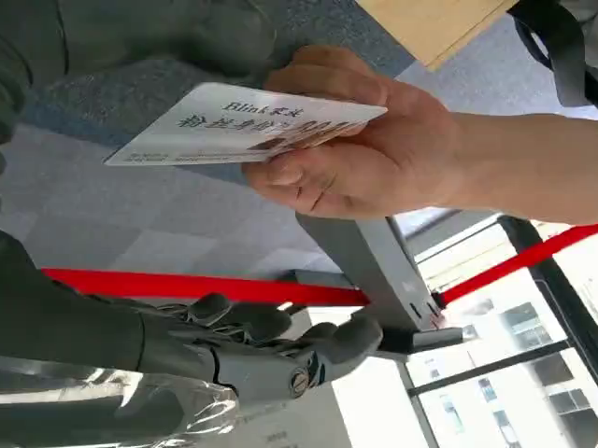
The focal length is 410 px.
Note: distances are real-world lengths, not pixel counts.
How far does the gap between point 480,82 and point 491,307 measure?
6.034 ft

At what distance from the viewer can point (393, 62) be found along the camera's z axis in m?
1.54

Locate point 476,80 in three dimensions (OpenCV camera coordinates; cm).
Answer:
(77.2, -62.8, 181.6)

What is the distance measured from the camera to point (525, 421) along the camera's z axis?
110.23 inches

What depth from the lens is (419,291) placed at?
1170 millimetres

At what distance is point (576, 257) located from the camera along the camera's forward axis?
9.142 ft

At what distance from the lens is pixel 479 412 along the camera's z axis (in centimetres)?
298.2

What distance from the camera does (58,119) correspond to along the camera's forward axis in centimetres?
126.5

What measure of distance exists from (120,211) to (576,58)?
1.69 metres

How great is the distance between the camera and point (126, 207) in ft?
5.82

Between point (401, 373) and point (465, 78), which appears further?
point (401, 373)

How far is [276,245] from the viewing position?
8.641 feet

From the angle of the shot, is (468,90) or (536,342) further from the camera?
(536,342)

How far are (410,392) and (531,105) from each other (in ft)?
7.47

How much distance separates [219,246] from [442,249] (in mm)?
1953

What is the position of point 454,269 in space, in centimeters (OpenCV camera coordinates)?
(127.5, 37.5, 340.8)

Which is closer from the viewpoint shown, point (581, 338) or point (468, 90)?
point (468, 90)

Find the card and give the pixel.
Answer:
(246, 124)
